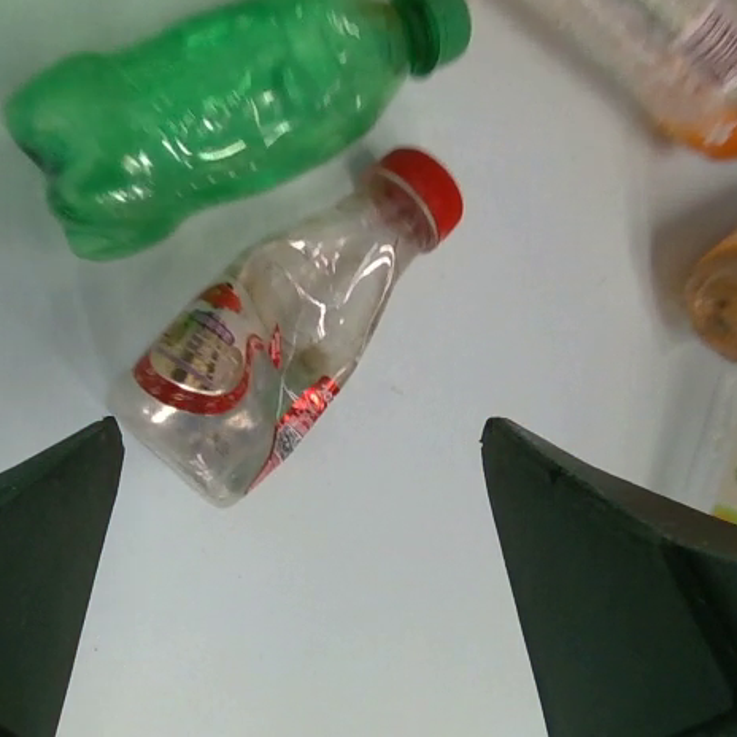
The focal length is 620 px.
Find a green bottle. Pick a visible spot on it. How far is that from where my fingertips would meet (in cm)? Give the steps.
Where the fingertips would meet: at (299, 434), depth ≈ 14.9 cm
Green bottle: at (180, 124), depth ≈ 18.7 cm
Forward = object depth - fingertip depth = 18.7 - 14.9 = 3.8 cm
Right of the fingertips ≈ -3.7 cm
Down from the fingertips ≈ -8.9 cm
Total distance = √(forward² + right² + down²) = √(3.8² + (-3.7)² + (-8.9)²) = 10.4 cm
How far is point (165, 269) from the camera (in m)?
0.24
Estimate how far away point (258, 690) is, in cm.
28.2
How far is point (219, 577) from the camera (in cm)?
26.7
